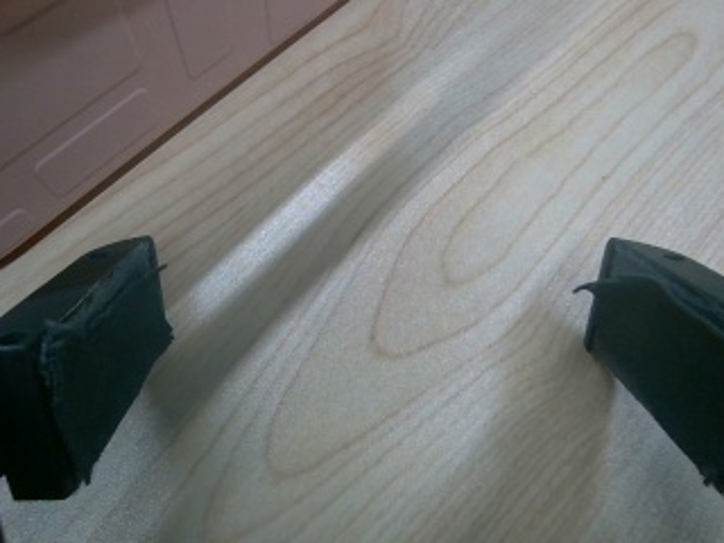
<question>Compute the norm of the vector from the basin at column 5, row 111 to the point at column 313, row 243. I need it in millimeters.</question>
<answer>Roughly 62 mm.</answer>
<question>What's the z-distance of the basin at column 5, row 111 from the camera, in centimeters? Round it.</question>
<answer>That's 8 cm.</answer>
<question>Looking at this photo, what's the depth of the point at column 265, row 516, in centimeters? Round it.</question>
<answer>It's 9 cm away.</answer>
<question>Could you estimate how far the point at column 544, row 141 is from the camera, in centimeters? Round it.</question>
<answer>13 cm or so.</answer>
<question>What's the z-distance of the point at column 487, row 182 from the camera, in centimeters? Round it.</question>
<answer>Looks like 12 cm.</answer>
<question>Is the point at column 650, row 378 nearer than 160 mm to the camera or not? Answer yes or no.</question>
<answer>yes</answer>
